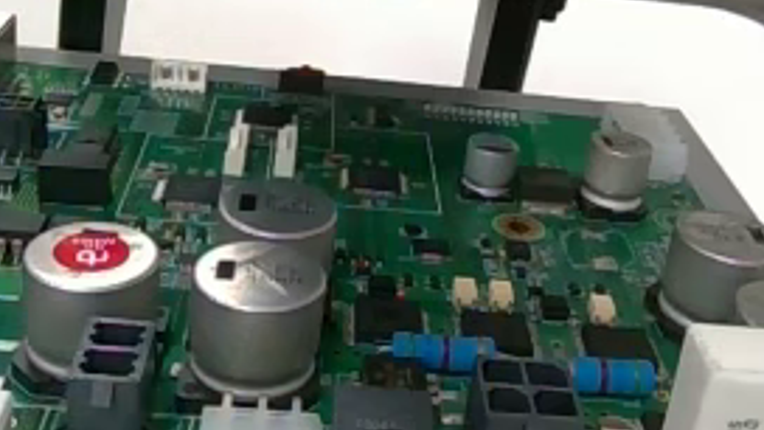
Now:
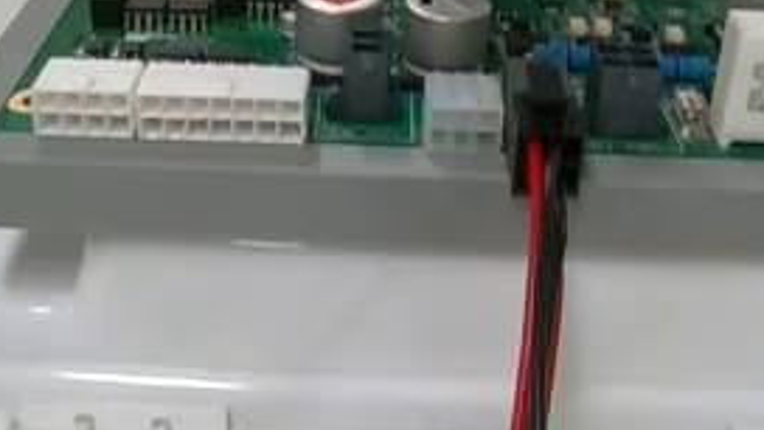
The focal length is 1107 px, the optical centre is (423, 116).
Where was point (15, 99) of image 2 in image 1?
out of view
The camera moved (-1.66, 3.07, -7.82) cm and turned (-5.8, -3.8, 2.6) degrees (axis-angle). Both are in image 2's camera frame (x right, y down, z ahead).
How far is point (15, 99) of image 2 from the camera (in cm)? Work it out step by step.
Match in image 1: out of view, so can't triangulate
Estimated depth ~ 22.2 cm
